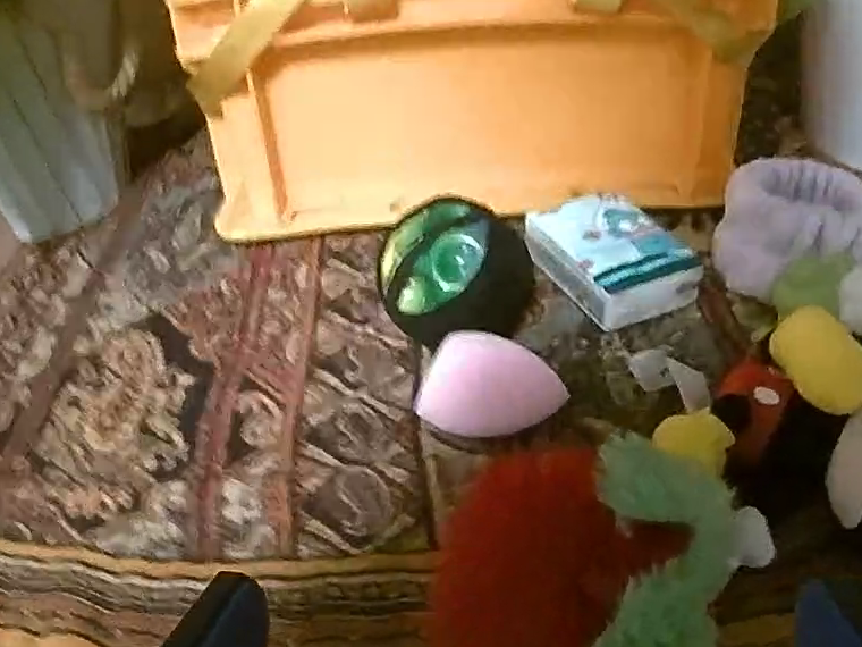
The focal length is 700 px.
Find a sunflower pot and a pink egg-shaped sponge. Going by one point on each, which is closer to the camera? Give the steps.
Sunflower pot: pixel (30, 125), depth ≈ 30.8 cm
Pink egg-shaped sponge: pixel (490, 387), depth ≈ 24.0 cm
Comparison: 24.0 < 30.8
Closer: pink egg-shaped sponge
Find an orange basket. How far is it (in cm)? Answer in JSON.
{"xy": [472, 92], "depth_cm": 31.3}
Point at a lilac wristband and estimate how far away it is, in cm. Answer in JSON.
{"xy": [801, 220], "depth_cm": 28.3}
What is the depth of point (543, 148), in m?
0.341
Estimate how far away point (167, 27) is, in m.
0.427
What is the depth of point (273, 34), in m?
0.260
